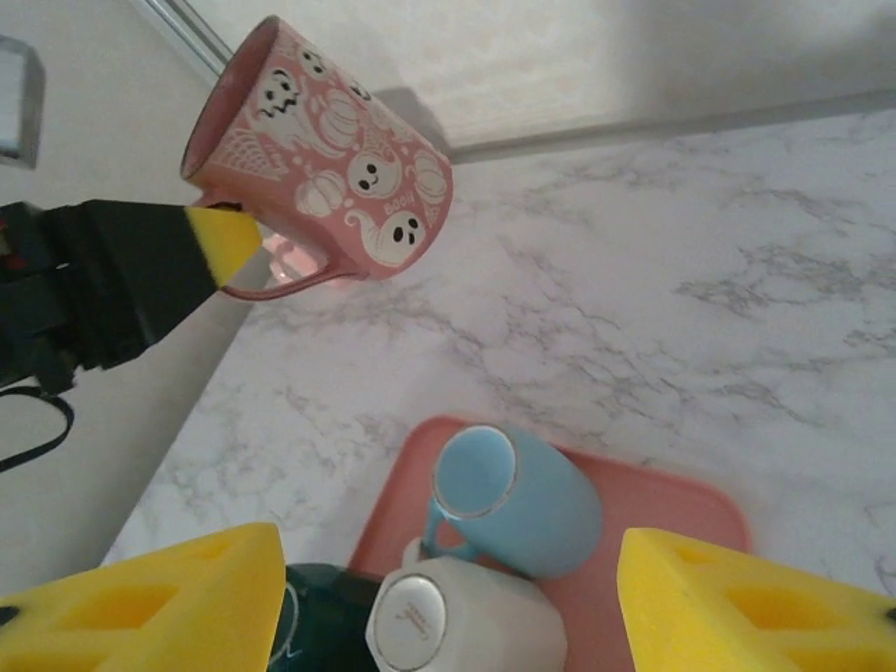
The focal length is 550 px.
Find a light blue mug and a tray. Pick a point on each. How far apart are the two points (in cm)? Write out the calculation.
Light blue mug: at (521, 504), depth ≈ 30.0 cm
Tray: at (639, 496), depth ≈ 35.8 cm
Difference across the image ≈ 8.5 cm
Depth difference = 35.8 - 30.0 = 5.8 cm
Distance = √(difference across the image² + depth difference²) = √(8.5² + 5.8²) = 10.3 cm
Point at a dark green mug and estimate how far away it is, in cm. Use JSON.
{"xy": [328, 601], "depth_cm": 32.8}
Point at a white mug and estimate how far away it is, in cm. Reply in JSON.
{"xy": [450, 615], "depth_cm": 26.9}
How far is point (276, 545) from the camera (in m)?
0.090
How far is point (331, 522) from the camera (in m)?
0.487
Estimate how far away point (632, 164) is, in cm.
51.7
